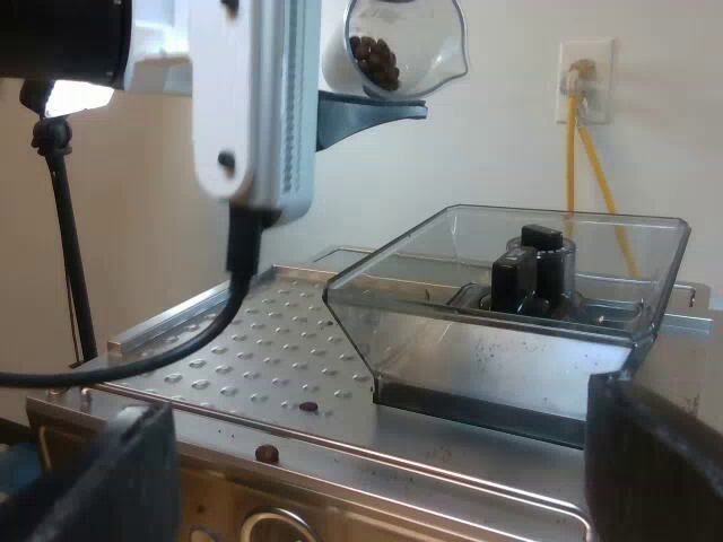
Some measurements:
| range to point x=462, y=183 | 120.3cm |
| depth at the outlet at x=583, y=79 | 107.8cm |
| distance the outlet at x=583, y=79 to the black grinder knob at x=542, y=271 | 82.8cm |
| farther from lens, point x=97, y=221 or point x=192, y=54 | point x=97, y=221 |
| distance between the lamp at x=62, y=226 and point x=192, y=54 | 109.5cm |
| the lamp at x=62, y=226 compared to the black grinder knob at x=542, y=271, nearer | the black grinder knob |
